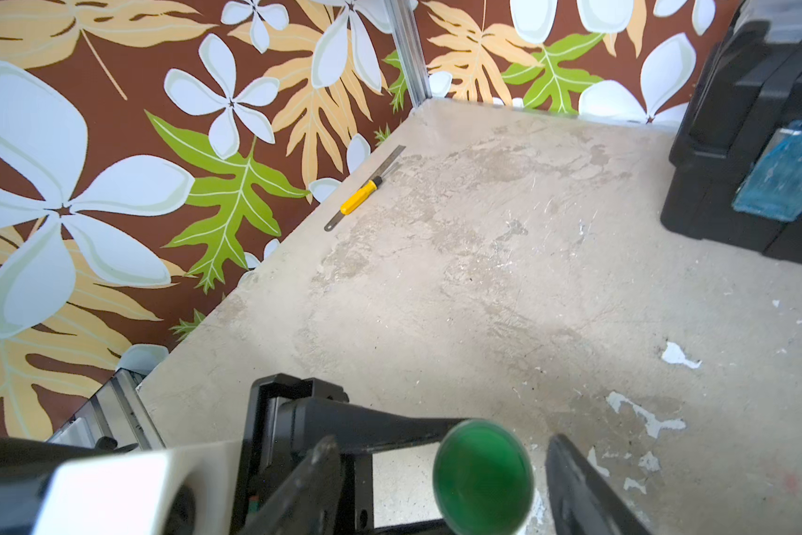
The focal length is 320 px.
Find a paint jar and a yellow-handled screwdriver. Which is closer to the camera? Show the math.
Paint jar: pixel (482, 463), depth: about 10.2 cm
Yellow-handled screwdriver: pixel (375, 179), depth: about 55.6 cm
Compare the depths: 10.2 < 55.6
Answer: paint jar
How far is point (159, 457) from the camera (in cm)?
6.7
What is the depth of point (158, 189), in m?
0.43
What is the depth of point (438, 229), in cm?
47.1
